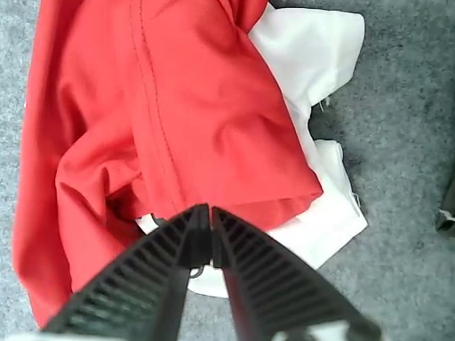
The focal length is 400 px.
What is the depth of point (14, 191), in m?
0.28
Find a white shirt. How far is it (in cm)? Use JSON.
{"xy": [312, 50], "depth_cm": 21.5}
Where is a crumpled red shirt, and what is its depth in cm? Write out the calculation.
Location: (162, 84)
Opposite edges: (23, 129), (293, 129)
Size in pixels = 293 - 23 = 270 px
Real size ≈ 13.2 cm
Depth = focal length × real size / size in pixels = 400 × 13.2 / 270 = 19.6 cm
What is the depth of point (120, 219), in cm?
24.1
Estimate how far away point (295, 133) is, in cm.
20.8
